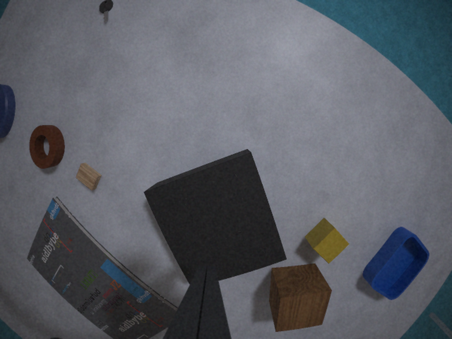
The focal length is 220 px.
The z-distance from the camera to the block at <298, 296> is 20.1 centimetres.
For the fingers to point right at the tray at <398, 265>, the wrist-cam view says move down.
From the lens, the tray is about 25.7 centimetres away.
